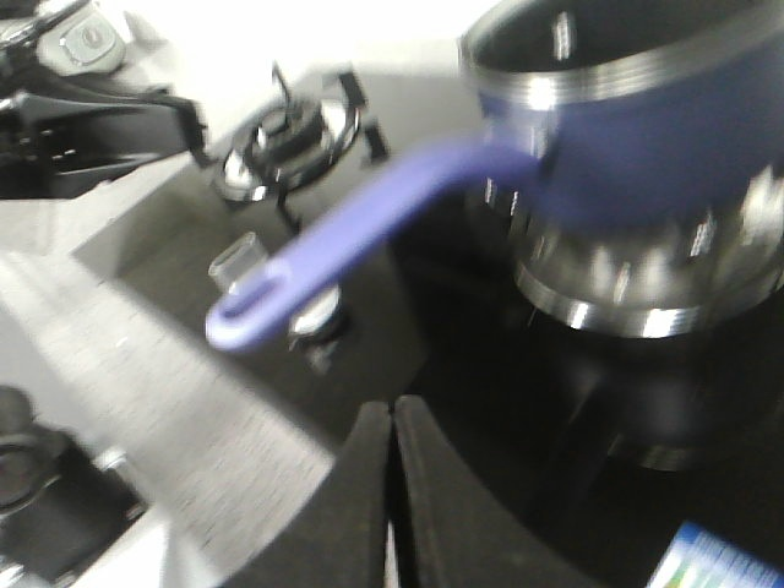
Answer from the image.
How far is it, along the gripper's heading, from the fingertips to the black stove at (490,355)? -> Approximately 23.0 centimeters.
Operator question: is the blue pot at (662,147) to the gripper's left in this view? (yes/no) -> No.
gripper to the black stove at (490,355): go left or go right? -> Right, as far as I can tell.
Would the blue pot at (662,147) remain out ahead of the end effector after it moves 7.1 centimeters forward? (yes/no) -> Yes.
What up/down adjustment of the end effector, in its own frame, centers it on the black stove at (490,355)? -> Move 10.2 centimeters down.
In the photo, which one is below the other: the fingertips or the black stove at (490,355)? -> In the photo, the fingertips are below the black stove at (490,355).
